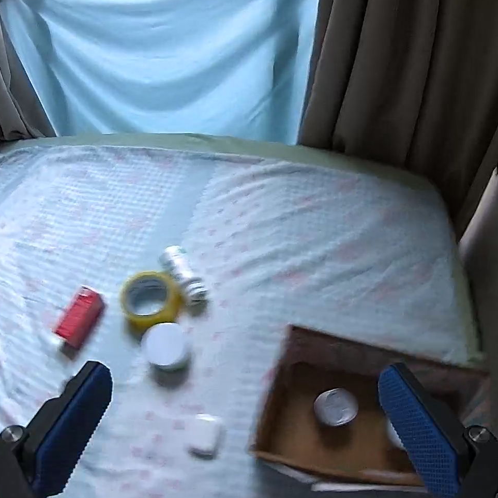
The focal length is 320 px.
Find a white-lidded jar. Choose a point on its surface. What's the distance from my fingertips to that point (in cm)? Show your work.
Where the fingertips would meet: pixel (246, 363), depth ~ 12.9 cm
White-lidded jar: pixel (166, 345), depth ~ 46.4 cm
Ahead = object depth - fingertip depth = 46.4 - 12.9 = 33.5 cm
Right of the fingertips ~ -11.7 cm
Down from the fingertips ~ 6.8 cm
Straight-line distance = sqrt(ahead**2 + right**2 + down**2) = sqrt(33.5**2 + (-11.7)**2 + 6.8**2) = 36.1 cm
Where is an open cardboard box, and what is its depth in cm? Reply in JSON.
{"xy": [295, 434], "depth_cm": 40.9}
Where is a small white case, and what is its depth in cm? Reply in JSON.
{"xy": [205, 434], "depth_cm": 40.7}
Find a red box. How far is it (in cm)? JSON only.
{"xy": [80, 318], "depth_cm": 49.1}
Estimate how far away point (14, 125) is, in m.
0.903
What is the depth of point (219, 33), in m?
0.772
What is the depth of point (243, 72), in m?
0.875
